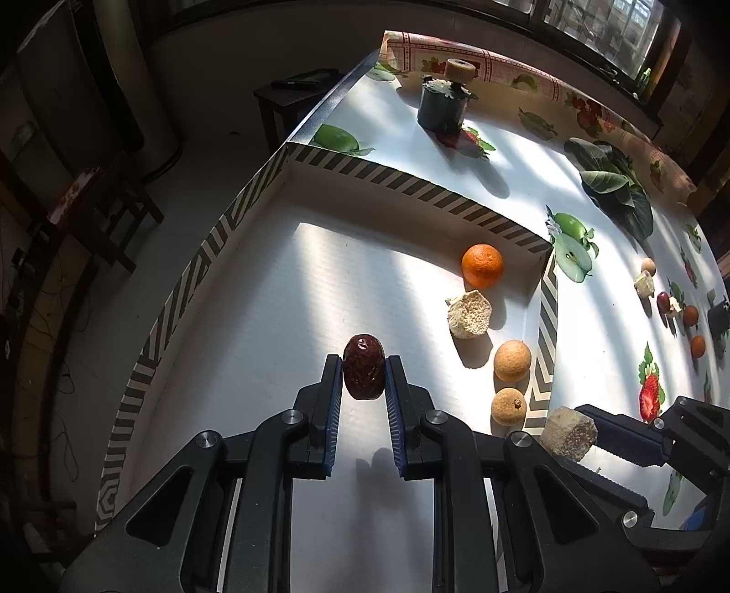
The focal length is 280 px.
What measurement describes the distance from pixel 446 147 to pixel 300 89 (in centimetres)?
90.4

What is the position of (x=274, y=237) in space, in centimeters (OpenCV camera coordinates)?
(-6.2, -4.3, 19.0)

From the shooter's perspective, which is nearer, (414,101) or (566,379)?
(566,379)

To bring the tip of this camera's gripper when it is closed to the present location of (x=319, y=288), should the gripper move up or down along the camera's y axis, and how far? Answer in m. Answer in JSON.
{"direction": "up", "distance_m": 0.041}

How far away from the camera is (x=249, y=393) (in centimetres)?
15.0

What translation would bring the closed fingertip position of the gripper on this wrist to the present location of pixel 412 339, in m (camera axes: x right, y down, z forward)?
(0.032, -0.009, 0.044)

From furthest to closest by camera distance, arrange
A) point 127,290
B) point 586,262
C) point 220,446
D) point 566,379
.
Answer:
point 127,290
point 586,262
point 566,379
point 220,446

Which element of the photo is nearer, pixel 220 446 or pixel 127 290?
pixel 220 446

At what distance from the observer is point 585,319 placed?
19.2 cm

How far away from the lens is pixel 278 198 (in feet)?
0.668

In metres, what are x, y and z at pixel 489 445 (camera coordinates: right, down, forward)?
(0.038, 0.044, 0.069)

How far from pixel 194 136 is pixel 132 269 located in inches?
39.27

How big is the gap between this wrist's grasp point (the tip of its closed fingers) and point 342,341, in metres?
0.041

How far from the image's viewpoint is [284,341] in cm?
16.5

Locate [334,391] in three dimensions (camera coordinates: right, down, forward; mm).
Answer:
(-9, 33, 94)

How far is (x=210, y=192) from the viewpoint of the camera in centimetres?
121.8

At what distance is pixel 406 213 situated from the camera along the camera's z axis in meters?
0.204

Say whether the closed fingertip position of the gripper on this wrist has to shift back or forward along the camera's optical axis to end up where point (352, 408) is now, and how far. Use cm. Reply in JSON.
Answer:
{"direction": "forward", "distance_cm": 2.4}

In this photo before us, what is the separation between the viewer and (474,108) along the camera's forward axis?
1.055ft

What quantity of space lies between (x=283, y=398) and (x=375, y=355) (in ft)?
0.234

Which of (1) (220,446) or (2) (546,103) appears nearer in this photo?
(1) (220,446)

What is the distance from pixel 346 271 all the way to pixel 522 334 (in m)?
0.138

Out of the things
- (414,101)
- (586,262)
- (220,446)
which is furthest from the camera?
(414,101)

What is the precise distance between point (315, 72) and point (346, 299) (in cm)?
121.9

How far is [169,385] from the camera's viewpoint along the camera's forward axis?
141 mm

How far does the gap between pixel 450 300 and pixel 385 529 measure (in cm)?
15.6

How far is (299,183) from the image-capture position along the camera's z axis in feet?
0.687
